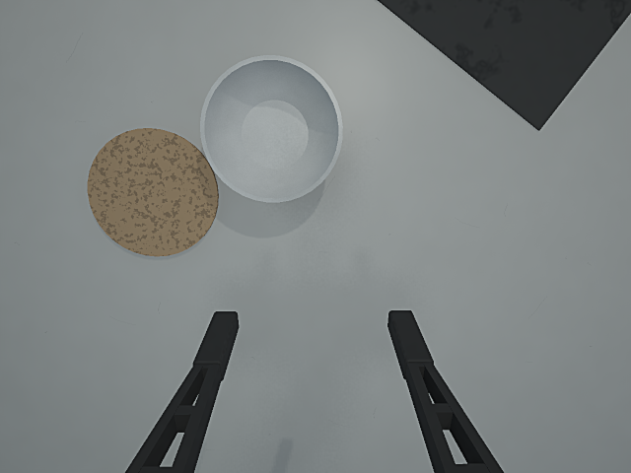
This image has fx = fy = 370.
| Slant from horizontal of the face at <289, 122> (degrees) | 0 |
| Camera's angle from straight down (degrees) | 11 |
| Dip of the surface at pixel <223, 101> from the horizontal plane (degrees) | 60 |
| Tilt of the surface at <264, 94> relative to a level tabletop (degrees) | 37 |
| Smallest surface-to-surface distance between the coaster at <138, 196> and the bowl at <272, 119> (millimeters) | 19 |
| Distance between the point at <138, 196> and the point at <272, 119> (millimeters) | 122 |
